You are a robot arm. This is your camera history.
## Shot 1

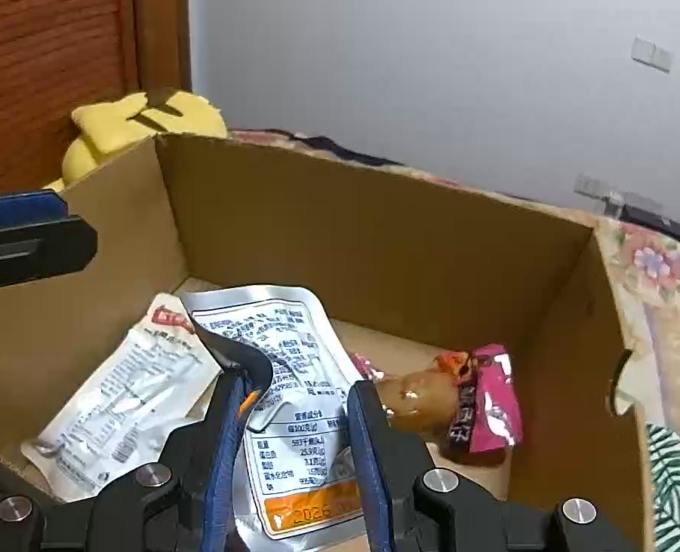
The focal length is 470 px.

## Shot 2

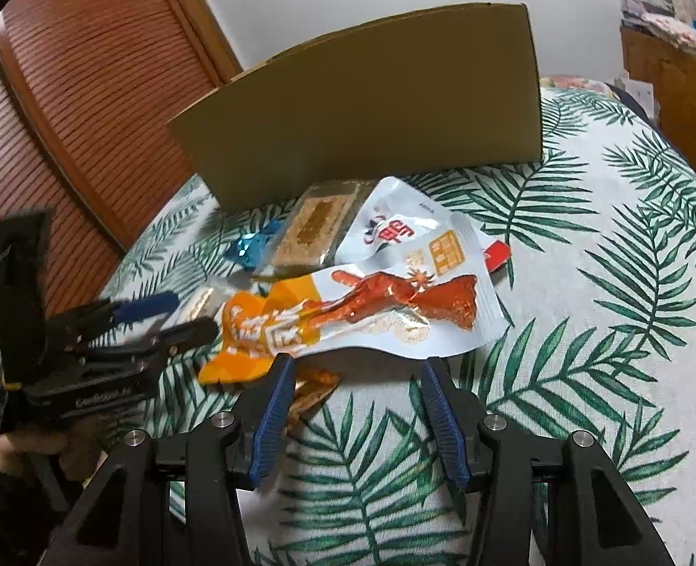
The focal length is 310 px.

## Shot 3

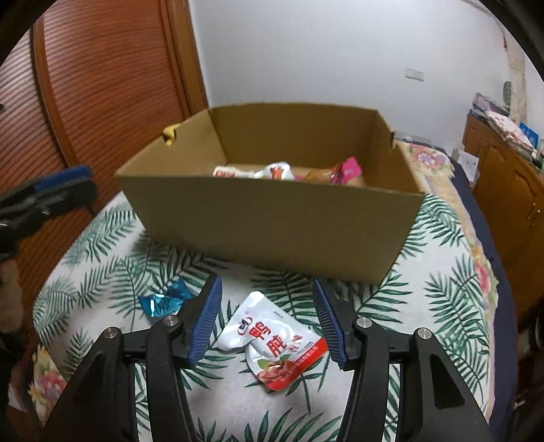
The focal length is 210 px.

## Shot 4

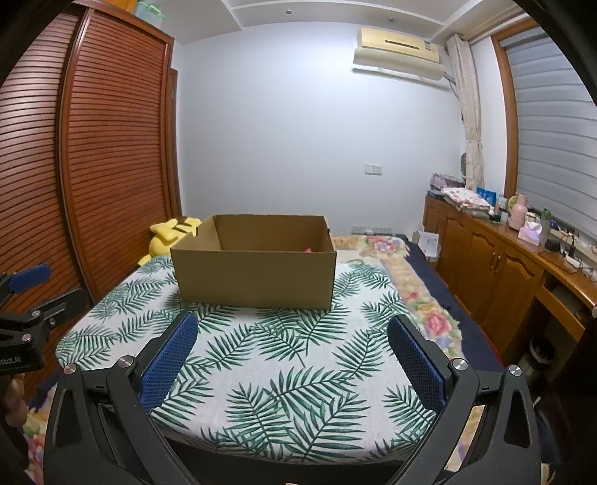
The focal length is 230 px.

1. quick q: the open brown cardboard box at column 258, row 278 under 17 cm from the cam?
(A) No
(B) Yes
(A)
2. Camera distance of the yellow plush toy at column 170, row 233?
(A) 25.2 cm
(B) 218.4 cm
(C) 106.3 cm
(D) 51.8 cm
(C)
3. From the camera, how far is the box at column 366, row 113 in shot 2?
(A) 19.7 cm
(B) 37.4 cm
(A)
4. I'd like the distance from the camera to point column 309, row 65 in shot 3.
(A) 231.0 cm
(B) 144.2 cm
(B)
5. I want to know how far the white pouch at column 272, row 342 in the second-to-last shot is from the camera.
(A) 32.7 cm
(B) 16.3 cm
(B)
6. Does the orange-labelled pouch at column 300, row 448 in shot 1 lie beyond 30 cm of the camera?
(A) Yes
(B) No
(B)
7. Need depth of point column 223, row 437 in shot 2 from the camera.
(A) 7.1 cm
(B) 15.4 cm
(A)
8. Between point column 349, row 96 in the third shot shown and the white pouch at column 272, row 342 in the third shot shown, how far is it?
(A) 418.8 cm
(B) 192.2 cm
(B)
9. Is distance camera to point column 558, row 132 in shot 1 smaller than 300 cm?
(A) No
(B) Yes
(B)
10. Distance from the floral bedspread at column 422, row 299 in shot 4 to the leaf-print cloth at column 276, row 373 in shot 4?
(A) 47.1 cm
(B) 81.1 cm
(B)
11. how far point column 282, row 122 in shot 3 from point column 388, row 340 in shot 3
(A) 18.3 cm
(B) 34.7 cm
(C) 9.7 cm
(B)
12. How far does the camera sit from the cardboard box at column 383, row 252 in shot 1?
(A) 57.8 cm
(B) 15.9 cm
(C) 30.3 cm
(C)
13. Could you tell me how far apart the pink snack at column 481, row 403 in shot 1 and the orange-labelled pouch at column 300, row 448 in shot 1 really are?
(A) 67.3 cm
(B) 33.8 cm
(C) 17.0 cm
(C)
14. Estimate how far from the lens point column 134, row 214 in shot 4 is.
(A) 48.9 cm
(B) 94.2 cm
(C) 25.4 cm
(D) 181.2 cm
(B)
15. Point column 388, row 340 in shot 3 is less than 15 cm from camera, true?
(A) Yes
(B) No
(A)
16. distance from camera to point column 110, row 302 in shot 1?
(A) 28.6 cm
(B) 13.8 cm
(A)
